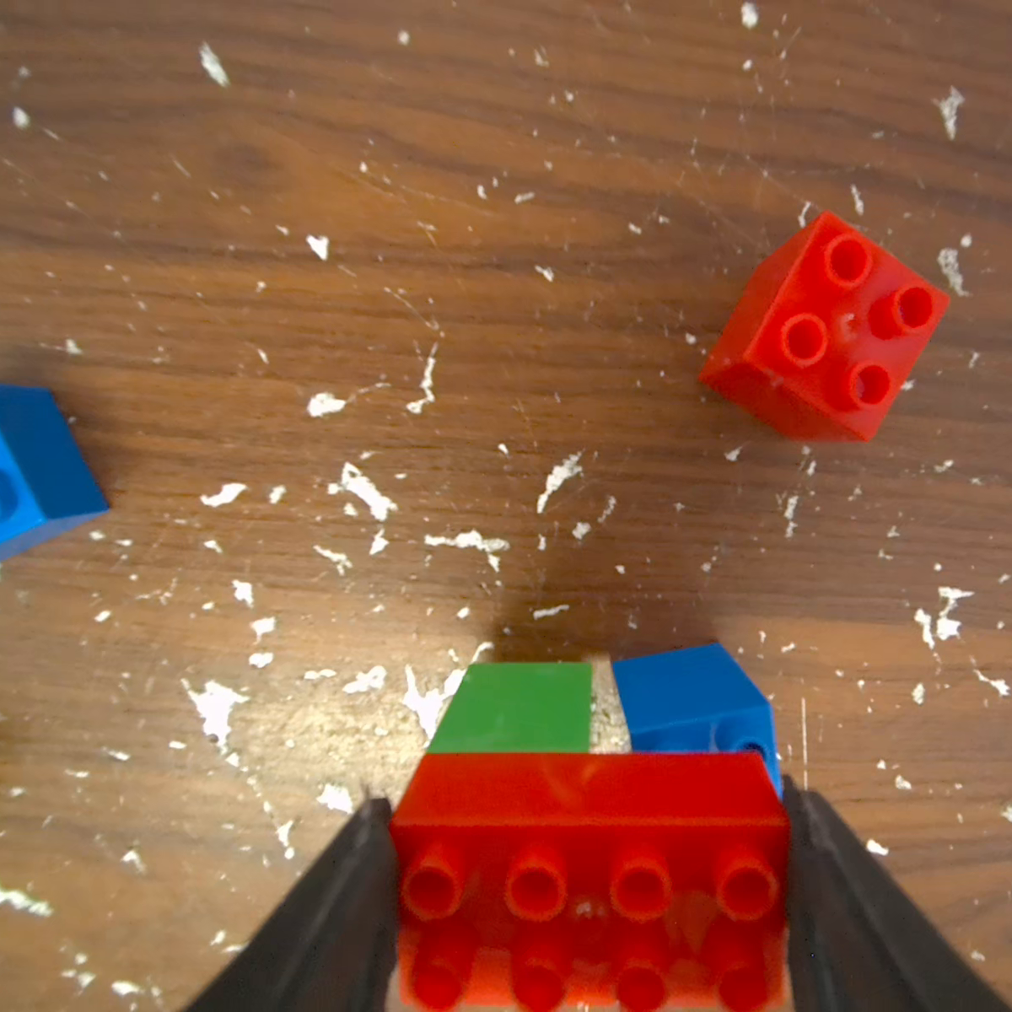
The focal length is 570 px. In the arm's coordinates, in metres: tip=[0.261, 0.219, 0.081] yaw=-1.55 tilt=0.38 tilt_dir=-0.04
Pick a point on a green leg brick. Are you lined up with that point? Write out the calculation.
Green leg brick: at (522, 707)
Where the gripper would land: (577, 834)
Gap right in the picture ~ -0.011 m
Gap up in the picture ~ 0.008 m
Picture right, in the arm's axes = (cos(yaw), sin(yaw)) = (cos(-1.55), sin(-1.55)) = (0.021, -1.000)
Picture up, in the arm's axes = (-sin(yaw), cos(yaw)) = (1.000, 0.021)
Move = gap right * picture right + gap up * picture up = -0.011 * (0.021, -1.000) + 0.008 * (1.000, 0.021) = (0.008, 0.011) m
New position = tip + move = (0.261, 0.219) + (0.008, 0.011) = (0.269, 0.230) m
Length of the move = sqrt(0.008**2 + 0.011**2) = 0.014 m
Lined up (within 0.02 m)? 0.014 < 0.02, so yes
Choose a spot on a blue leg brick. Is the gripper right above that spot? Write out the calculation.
Blue leg brick: at (691, 701)
Where the gripper would land: (577, 834)
Gap right in the picture ~ 0.026 m
Gap up in the picture ~ 0.008 m
Picture right, in the arm's axes = (cos(yaw), sin(yaw)) = (cos(-1.55), sin(-1.55)) = (0.021, -1.000)
Picture up, in the arm's axes = (-sin(yaw), cos(yaw)) = (1.000, 0.021)
Move = gap right * picture right + gap up * picture up = 0.026 * (0.021, -1.000) + 0.008 * (1.000, 0.021) = (0.009, -0.026) m
New position = tip + move = (0.261, 0.219) + (0.009, -0.026) = (0.270, 0.193) m
Length of the move = sqrt(0.009**2 + (-0.026)**2) = 0.028 m
Lined up (within 0.02 m)? 0.028 >= 0.02, so no
